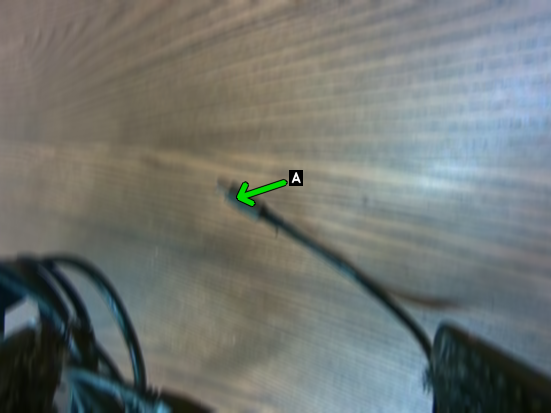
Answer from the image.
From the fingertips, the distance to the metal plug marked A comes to 16.3 centimeters.
